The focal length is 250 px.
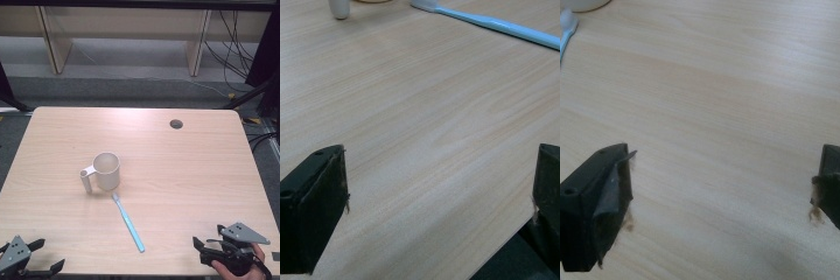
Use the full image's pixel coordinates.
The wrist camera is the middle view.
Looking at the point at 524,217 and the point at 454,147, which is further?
the point at 454,147

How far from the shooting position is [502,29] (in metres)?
0.241

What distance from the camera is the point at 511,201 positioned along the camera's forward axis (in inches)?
5.57

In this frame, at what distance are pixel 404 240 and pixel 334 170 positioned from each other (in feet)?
0.192

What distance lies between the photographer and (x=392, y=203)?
13.4cm

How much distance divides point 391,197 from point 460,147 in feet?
0.177

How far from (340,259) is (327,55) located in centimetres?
15.2

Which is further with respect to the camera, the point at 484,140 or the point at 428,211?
the point at 484,140

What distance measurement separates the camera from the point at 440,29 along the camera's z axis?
23.7 centimetres

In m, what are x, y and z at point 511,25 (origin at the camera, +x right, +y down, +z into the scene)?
(0.088, -0.110, 0.240)

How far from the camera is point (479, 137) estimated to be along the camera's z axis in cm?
16.6

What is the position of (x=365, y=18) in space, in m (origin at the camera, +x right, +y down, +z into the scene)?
(-0.051, -0.115, 0.237)

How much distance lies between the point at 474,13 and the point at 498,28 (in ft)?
0.124

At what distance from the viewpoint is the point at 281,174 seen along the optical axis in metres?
0.137

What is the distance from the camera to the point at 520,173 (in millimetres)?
153

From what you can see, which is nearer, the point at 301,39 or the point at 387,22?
the point at 301,39

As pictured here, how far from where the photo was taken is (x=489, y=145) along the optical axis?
0.535 ft

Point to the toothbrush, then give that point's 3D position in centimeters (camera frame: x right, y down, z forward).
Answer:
[517,30], at (9.2, -10.3, 23.8)
